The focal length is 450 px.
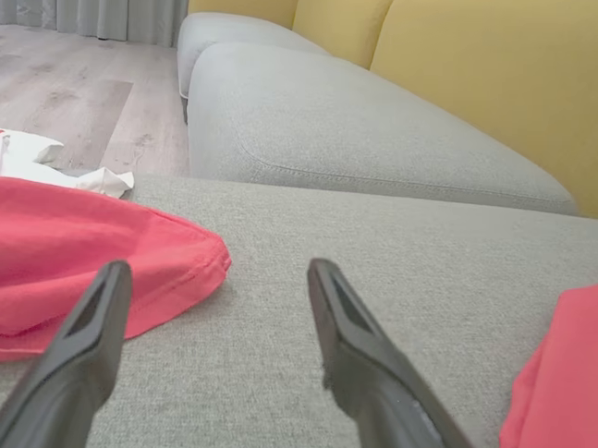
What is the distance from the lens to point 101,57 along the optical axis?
8.425 ft

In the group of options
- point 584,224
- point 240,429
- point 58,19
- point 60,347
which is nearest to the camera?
point 60,347

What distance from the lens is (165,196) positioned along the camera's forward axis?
0.356 metres

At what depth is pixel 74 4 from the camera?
3.099 metres

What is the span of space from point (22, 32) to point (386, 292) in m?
3.483

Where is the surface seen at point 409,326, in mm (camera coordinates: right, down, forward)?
(61, 58, 265)

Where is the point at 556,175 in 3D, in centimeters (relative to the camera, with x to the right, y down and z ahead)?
(44.4, -8.3, 87.3)

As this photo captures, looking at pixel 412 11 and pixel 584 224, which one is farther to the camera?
pixel 412 11

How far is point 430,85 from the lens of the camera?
1.299 meters

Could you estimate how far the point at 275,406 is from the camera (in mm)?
193

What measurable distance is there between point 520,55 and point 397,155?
19.33 inches

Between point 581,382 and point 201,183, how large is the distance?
30.2 centimetres

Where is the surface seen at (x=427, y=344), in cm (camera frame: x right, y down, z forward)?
(6.7, 6.4, 25.4)

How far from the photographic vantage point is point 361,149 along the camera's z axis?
678mm

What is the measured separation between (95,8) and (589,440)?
3.756 metres

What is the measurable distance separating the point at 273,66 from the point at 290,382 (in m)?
0.989

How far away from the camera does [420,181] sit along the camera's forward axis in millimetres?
663

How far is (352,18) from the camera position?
183.4cm

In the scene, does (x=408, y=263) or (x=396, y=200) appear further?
(x=396, y=200)

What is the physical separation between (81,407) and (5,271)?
0.140 metres

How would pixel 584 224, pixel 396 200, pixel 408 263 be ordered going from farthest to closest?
pixel 584 224, pixel 396 200, pixel 408 263

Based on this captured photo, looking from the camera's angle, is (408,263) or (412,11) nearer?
(408,263)

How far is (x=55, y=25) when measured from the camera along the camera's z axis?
312.6cm
